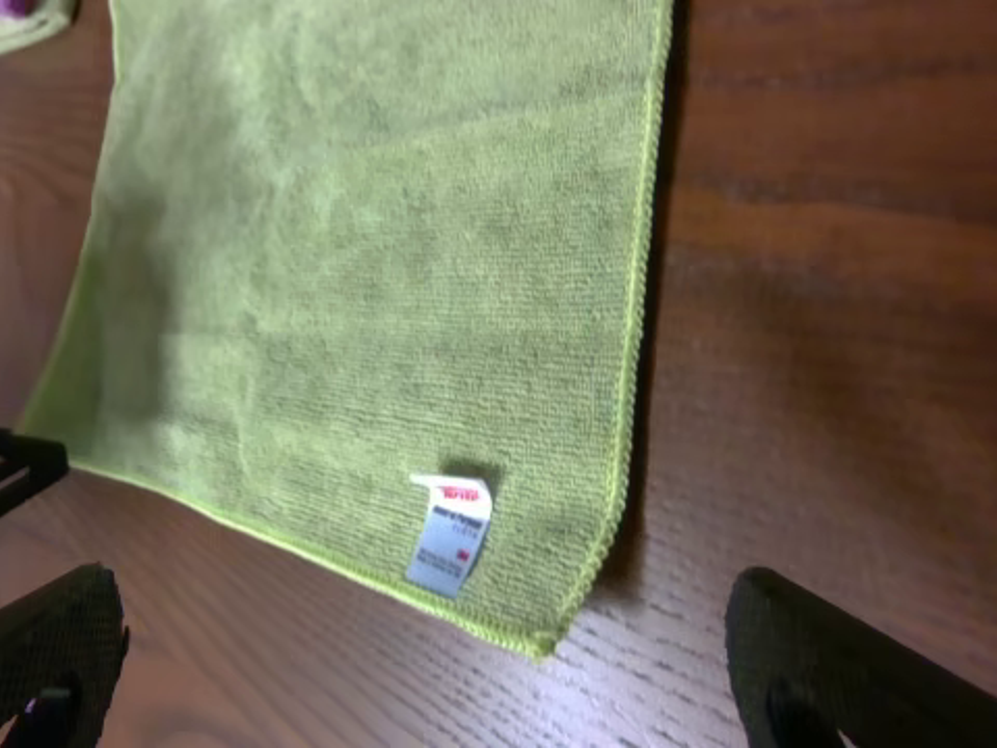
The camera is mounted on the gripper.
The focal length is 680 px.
**Question:** Is the gripper to the right or left of the small white tag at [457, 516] in the image?
**Answer:** left

**Question:** Left or right: which lateral move takes the gripper toward the green cloth at [352, 321]?
**Answer:** left

**Question:** Would the fingertips overshoot the green cloth at [352, 321] if the gripper advanced 300 mm? (Y/N)
**Answer:** Y

**Question:** Assuming the small white tag stays put, should the green cloth at [352, 321] be carried down or up in the picture to reach it?
**Answer:** down

